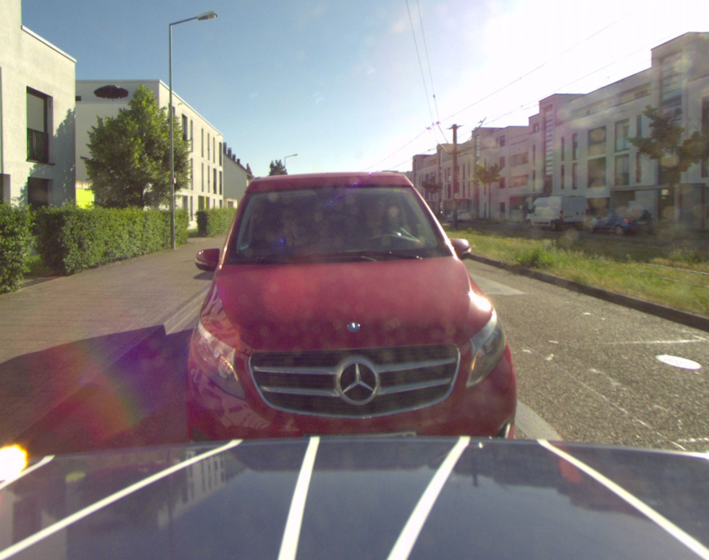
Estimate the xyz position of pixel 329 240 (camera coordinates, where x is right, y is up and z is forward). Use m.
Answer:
(-0.37, 0.54, 5.89)

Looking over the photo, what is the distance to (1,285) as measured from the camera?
23.0ft

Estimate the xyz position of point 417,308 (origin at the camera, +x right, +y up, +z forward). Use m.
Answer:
(0.34, -0.15, 2.64)

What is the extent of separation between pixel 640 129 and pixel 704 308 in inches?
1394

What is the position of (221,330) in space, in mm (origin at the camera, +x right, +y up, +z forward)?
(-746, -268, 2446)

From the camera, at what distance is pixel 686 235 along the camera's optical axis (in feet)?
79.6

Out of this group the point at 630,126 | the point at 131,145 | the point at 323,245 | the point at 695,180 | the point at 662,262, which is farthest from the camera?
the point at 630,126

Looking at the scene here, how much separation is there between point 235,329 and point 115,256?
10.6m

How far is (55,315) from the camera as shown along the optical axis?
650 centimetres

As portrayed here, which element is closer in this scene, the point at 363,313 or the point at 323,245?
the point at 363,313

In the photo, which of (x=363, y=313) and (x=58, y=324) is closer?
(x=363, y=313)

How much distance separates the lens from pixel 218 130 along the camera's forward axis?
130 feet

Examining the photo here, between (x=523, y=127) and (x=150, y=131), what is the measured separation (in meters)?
54.1

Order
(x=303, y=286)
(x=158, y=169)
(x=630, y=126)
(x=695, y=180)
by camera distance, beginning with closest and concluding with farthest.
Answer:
(x=303, y=286), (x=158, y=169), (x=695, y=180), (x=630, y=126)

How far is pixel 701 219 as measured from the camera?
28.4 meters

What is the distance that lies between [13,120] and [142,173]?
424 cm

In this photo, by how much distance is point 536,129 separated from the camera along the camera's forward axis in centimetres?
5233

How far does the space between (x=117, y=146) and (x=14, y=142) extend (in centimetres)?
330

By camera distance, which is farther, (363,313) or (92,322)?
(92,322)

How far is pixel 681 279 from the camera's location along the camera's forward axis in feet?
34.8

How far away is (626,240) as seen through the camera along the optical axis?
23340mm

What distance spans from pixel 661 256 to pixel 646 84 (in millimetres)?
29348

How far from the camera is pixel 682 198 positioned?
1104 inches
